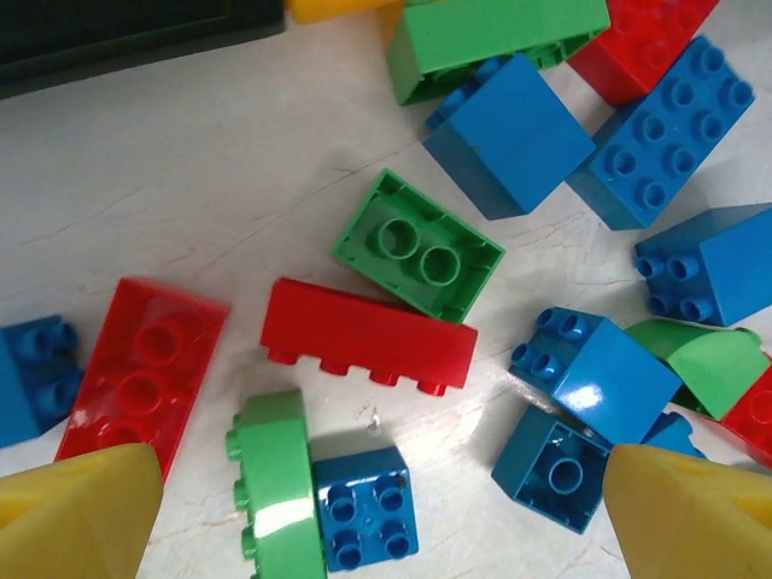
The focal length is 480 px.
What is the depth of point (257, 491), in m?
0.138
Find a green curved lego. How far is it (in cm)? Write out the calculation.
Location: (279, 481)
Opposite edges: (237, 494), (313, 483)
Span in the image = sqrt((313 - 237)^2 + (494 - 483)^2) = 77 px
Actual span ≈ 2.4 cm
Depth = focal length * actual span / span in the image = 480 * 2.4 / 77 = 15.0 cm
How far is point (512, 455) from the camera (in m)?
0.173
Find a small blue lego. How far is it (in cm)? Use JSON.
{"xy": [367, 507], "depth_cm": 15.7}
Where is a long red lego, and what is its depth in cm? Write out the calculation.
Location: (367, 338)
Opposite edges: (266, 317), (471, 362)
Span in the image = sqrt((471 - 266)^2 + (362 - 317)^2) = 210 px
Actual span ≈ 6.3 cm
Depth = focal length * actual span / span in the image = 480 * 6.3 / 210 = 14.4 cm
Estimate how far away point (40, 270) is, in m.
0.153
